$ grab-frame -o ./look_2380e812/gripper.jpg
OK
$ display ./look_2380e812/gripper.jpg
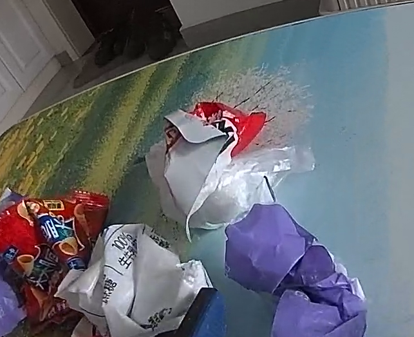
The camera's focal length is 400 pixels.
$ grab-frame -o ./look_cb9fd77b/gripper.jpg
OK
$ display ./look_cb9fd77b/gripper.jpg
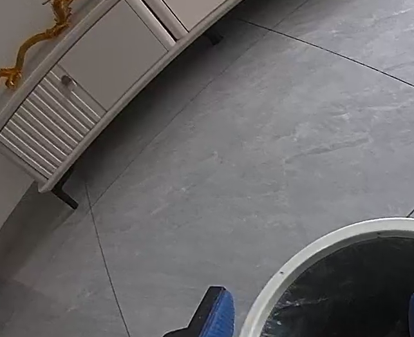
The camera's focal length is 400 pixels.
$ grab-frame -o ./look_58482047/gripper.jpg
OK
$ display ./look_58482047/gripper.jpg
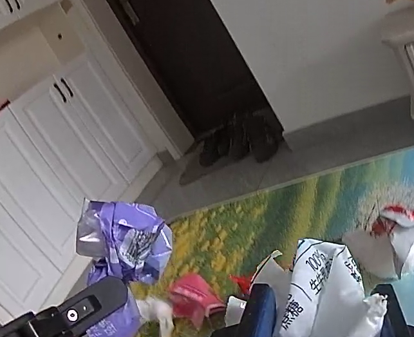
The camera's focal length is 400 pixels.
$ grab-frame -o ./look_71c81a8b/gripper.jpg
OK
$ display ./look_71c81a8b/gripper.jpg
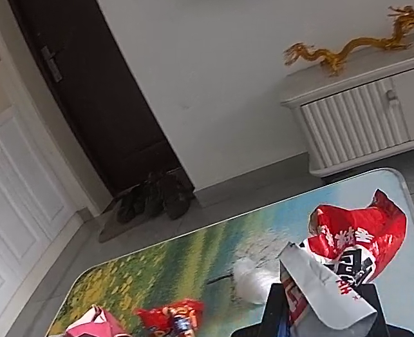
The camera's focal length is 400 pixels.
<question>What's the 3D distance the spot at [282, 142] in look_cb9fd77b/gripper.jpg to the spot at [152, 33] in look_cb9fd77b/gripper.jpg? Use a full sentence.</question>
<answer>In the real scene, the spot at [282, 142] in look_cb9fd77b/gripper.jpg and the spot at [152, 33] in look_cb9fd77b/gripper.jpg are separated by 0.574 meters, point to point.</answer>
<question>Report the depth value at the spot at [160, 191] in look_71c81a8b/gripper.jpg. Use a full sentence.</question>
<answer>In camera coordinates, the spot at [160, 191] in look_71c81a8b/gripper.jpg has a depth of 1.996 meters.</answer>
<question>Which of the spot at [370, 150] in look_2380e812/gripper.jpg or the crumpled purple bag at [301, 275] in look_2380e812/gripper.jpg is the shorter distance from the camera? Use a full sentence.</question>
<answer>Checking the spot at [370, 150] in look_2380e812/gripper.jpg against the crumpled purple bag at [301, 275] in look_2380e812/gripper.jpg, the one with less depth is the crumpled purple bag at [301, 275] in look_2380e812/gripper.jpg.</answer>
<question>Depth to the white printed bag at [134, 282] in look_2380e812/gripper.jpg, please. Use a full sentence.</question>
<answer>The depth at the white printed bag at [134, 282] in look_2380e812/gripper.jpg is 0.136 meters.</answer>
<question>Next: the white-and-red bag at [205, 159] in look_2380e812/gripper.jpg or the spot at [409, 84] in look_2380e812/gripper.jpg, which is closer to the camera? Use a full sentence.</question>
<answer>Of the two, the white-and-red bag at [205, 159] in look_2380e812/gripper.jpg and the spot at [409, 84] in look_2380e812/gripper.jpg, the one nearest the camera is the white-and-red bag at [205, 159] in look_2380e812/gripper.jpg.</answer>
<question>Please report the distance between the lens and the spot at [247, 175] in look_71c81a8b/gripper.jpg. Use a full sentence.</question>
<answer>Seen from the camera, the spot at [247, 175] in look_71c81a8b/gripper.jpg lies at a depth of 1.680 meters.</answer>
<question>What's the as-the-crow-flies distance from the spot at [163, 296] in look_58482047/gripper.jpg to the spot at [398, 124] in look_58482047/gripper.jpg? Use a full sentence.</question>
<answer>The spot at [163, 296] in look_58482047/gripper.jpg and the spot at [398, 124] in look_58482047/gripper.jpg sit about 1.201 meters from each other.</answer>
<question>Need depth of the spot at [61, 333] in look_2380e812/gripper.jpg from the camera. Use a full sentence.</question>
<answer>The spot at [61, 333] in look_2380e812/gripper.jpg is at a depth of 0.202 meters.</answer>
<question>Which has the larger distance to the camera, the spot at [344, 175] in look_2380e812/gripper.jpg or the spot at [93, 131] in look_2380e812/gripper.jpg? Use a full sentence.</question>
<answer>Between the spot at [344, 175] in look_2380e812/gripper.jpg and the spot at [93, 131] in look_2380e812/gripper.jpg, the one lying at greater depth is the spot at [93, 131] in look_2380e812/gripper.jpg.</answer>
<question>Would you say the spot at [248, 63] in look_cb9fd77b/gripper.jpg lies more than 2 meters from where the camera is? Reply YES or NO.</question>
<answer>NO.</answer>
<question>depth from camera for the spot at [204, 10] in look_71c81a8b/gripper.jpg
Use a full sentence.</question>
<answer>The spot at [204, 10] in look_71c81a8b/gripper.jpg sits 1.397 meters from the camera.</answer>
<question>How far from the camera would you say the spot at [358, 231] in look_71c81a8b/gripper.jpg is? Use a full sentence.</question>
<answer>The range from the camera to the spot at [358, 231] in look_71c81a8b/gripper.jpg is 0.139 meters.</answer>
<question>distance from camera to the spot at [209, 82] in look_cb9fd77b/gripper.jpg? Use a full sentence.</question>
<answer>Measured from the camera, the spot at [209, 82] in look_cb9fd77b/gripper.jpg is 1.204 meters away.</answer>
